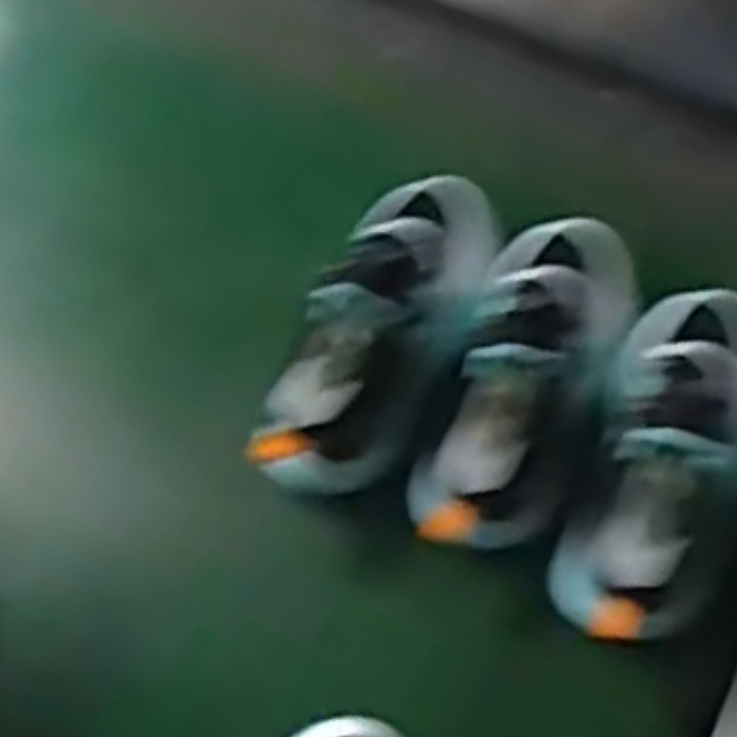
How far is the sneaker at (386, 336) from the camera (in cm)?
75.6
